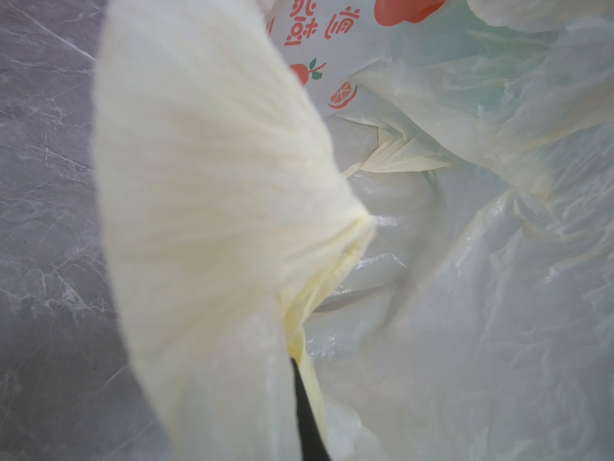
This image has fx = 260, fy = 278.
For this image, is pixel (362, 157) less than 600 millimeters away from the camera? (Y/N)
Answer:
Y
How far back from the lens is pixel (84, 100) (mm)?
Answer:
approximately 288 millimeters
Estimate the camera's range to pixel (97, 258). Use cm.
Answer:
approximately 23.6 centimeters
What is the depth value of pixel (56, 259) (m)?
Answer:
approximately 0.229 meters
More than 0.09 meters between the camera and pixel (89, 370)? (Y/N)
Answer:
Y
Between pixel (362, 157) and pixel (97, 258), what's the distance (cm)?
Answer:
approximately 29.4 centimeters
